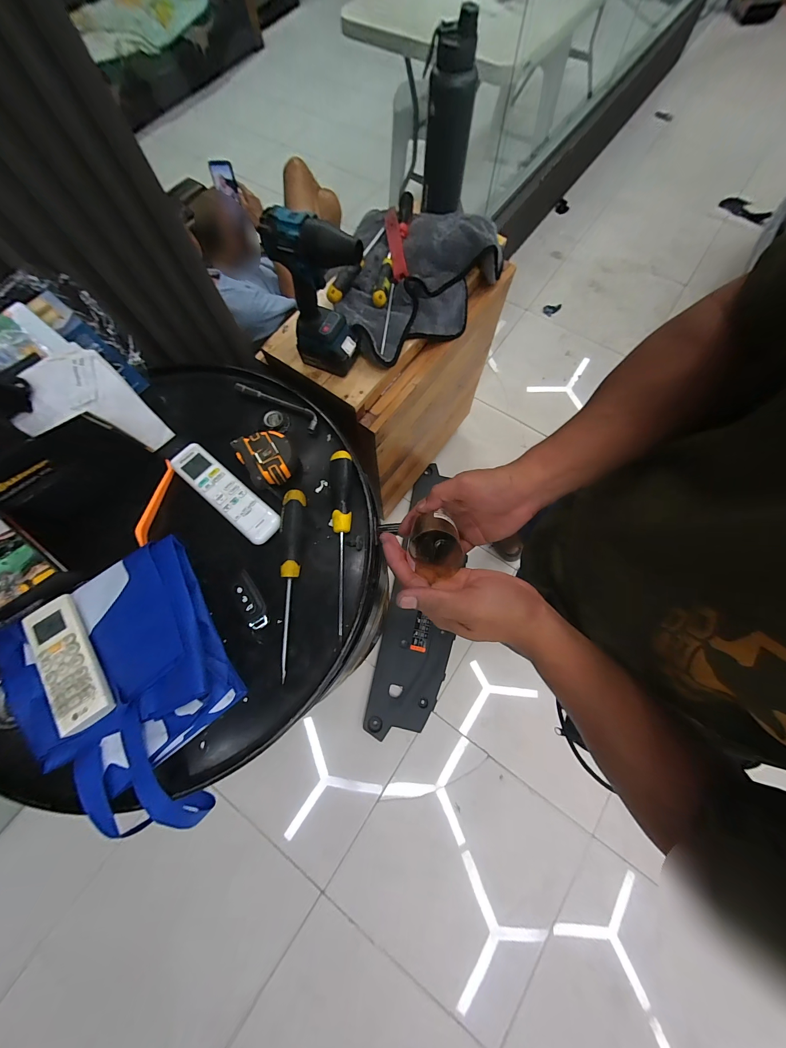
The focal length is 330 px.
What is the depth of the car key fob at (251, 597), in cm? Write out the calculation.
Edges: (239, 574), (263, 629)
Real size parallel to the image plane ≈ 7.4 cm
Apparent size = sqrt((263 - 239)^2 + (629 - 574)^2) = 60 px
Depth = focal length * real size / apparent size = 330 * 7.4 / 60 = 40.7 cm
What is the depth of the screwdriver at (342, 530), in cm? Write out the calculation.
Edges: (341, 449), (341, 639)
Real size parallel to the image plane ≈ 25.0 cm
Apparent size = 639 - 449 = 190 px
Depth = focal length * real size / apparent size = 330 * 25.0 / 190 = 43.4 cm
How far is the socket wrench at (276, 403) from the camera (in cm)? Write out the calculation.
Edges: (236, 382), (317, 426)
Real size parallel to the image plane ≈ 13.9 cm
Apparent size = sqrt((317 - 236)^2 + (426 - 382)^2) = 92 px
Depth = focal length * real size / apparent size = 330 * 13.9 / 92 = 49.9 cm
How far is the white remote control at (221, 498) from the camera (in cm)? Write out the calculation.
Edges: (180, 450), (273, 536)
Real size parallel to the image plane ≈ 17.0 cm
Apparent size = sqrt((273 - 180)^2 + (536 - 450)^2) = 127 px
Depth = focal length * real size / apparent size = 330 * 17.0 / 127 = 44.2 cm
